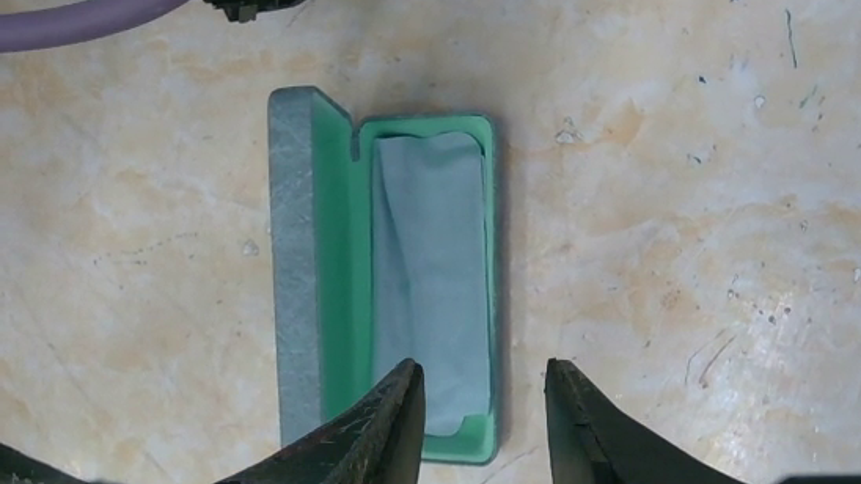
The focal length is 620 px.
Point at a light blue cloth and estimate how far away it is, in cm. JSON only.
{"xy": [431, 280], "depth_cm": 29.2}
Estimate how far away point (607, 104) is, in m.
0.275
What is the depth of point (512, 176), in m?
0.287
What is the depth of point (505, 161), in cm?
28.7
